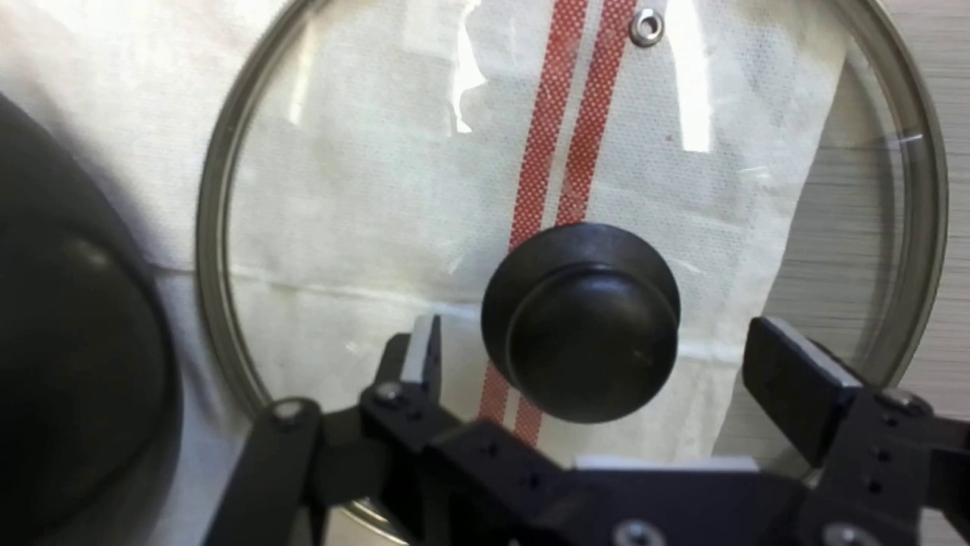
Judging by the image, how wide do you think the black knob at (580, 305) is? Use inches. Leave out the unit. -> 2.3
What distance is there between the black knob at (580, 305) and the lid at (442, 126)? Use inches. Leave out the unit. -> 3.0
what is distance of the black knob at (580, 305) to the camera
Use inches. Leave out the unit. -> 5.9
